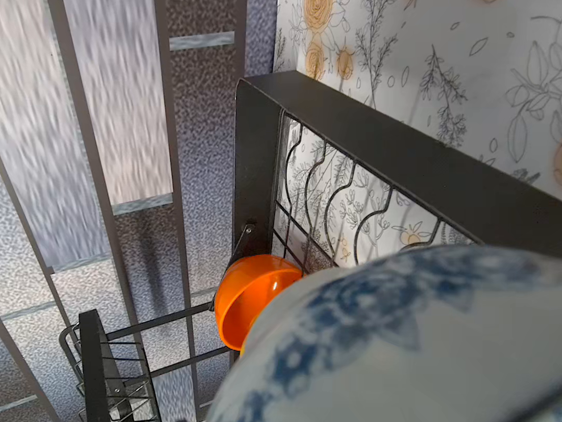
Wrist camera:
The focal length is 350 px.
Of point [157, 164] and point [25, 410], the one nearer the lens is point [157, 164].
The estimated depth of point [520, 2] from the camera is 0.20 meters.
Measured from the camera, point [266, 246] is 0.42 meters away.
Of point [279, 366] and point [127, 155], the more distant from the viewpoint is point [127, 155].
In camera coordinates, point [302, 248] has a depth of 0.39 meters.
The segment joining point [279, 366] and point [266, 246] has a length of 0.35 meters.
